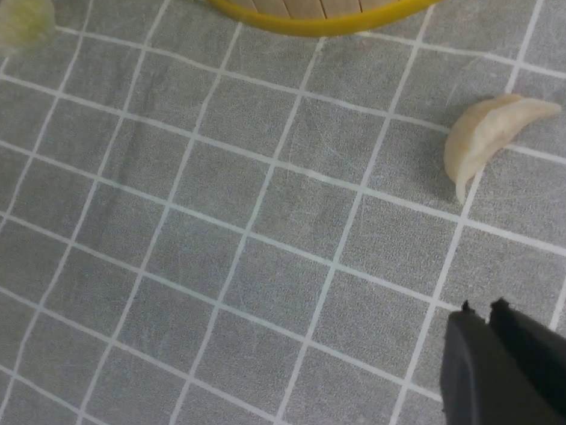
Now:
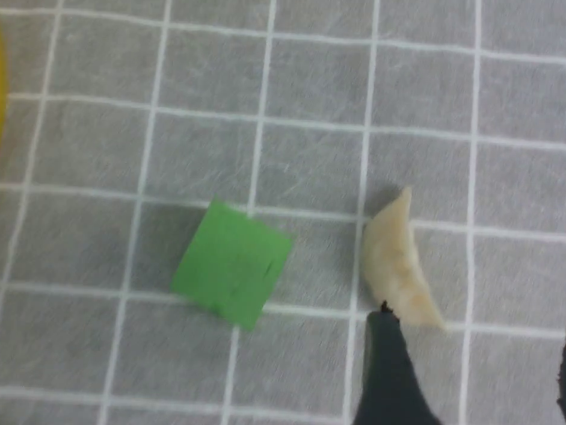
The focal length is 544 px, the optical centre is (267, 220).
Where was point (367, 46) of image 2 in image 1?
out of view
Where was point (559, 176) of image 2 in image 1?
out of view
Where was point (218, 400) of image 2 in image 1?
out of view
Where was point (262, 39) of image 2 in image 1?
out of view
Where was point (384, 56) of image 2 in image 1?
out of view
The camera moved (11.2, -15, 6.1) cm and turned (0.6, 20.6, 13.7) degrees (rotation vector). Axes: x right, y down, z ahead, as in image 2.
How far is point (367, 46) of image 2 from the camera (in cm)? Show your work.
In image 1: out of view, so can't triangulate
Depth by eye ≈ 25.7 cm
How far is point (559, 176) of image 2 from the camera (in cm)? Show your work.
In image 1: out of view, so can't triangulate
Depth by eye ≈ 24.7 cm
